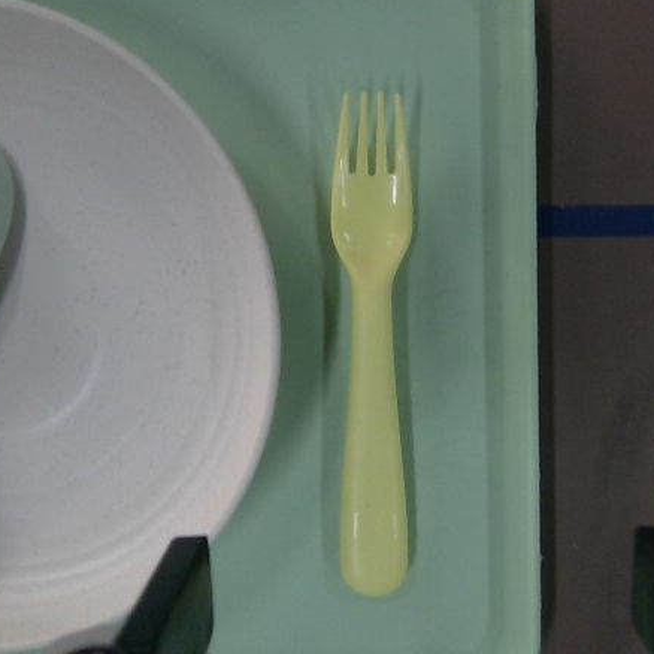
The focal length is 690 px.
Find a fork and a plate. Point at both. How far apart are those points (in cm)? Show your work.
Fork: at (371, 206), depth: about 21.1 cm
Plate: at (129, 359), depth: about 22.1 cm
Difference in the image plane: about 9.1 cm
Depth difference = 22.1 - 21.1 = 1.0 cm
Total distance = sqrt(difference in the image plane^2 + depth difference^2) = sqrt(9.1^2 + 1.0^2) = 9.2 cm
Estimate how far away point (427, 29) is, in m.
0.211
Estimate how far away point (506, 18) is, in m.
0.207
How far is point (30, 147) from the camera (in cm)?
21.5
